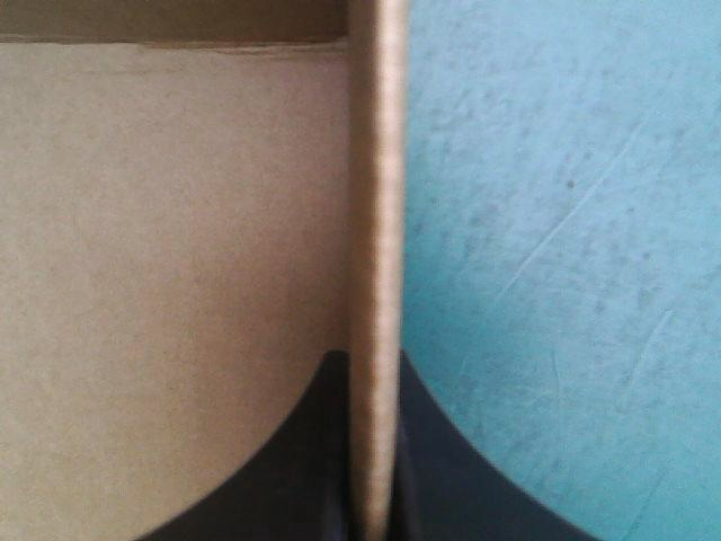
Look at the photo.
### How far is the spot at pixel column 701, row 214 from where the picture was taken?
0.167 meters

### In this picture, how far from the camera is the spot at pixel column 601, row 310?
0.172 meters

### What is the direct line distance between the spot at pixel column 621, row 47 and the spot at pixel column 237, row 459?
0.172 meters

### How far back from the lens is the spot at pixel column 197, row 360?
0.176 meters

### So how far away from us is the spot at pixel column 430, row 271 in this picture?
0.175 meters

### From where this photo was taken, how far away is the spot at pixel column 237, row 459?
0.177 meters

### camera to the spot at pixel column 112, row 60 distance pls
0.169 meters

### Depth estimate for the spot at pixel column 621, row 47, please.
0.166 meters

